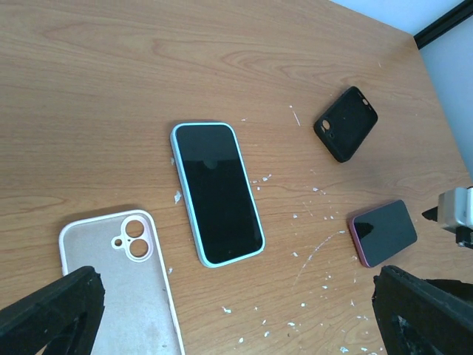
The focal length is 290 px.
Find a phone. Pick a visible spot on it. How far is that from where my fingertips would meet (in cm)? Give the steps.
Where the fingertips would meet: at (238, 284), depth ≈ 9.5 cm
Phone: at (224, 218), depth ≈ 29.5 cm
Ahead = object depth - fingertip depth = 29.5 - 9.5 = 20.0 cm
Right of the fingertips ≈ -1.1 cm
Down from the fingertips ≈ 0.6 cm
Straight-line distance = √(ahead² + right² + down²) = √(20.0² + (-1.1)² + 0.6²) = 20.0 cm
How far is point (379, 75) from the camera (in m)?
0.58
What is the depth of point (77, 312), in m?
0.08
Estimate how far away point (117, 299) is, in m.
0.24
